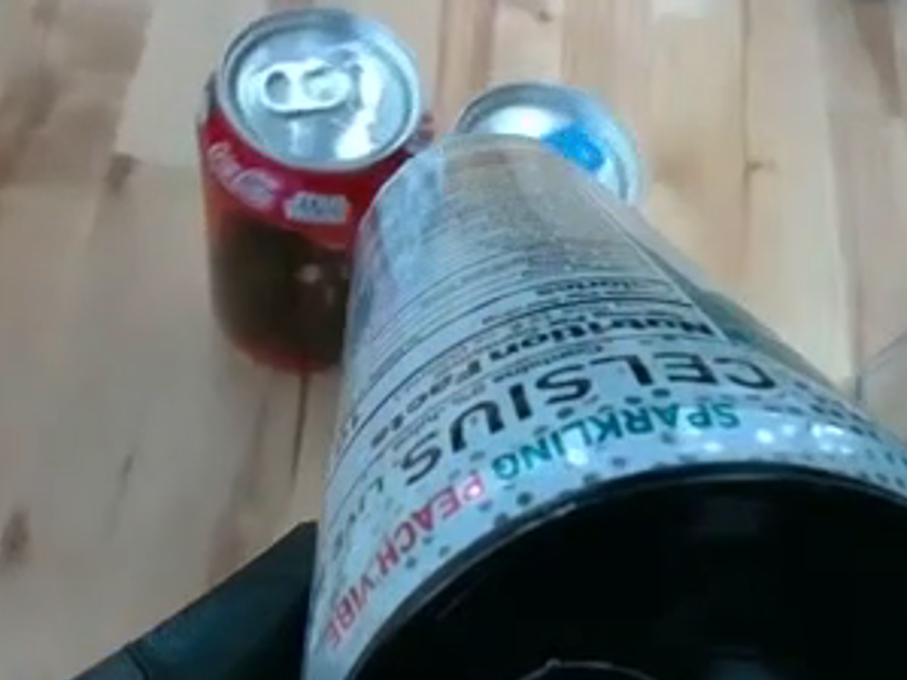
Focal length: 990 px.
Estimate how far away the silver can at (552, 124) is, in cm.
26.3
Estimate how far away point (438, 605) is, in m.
0.063
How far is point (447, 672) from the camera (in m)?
0.068
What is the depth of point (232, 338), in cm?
35.1
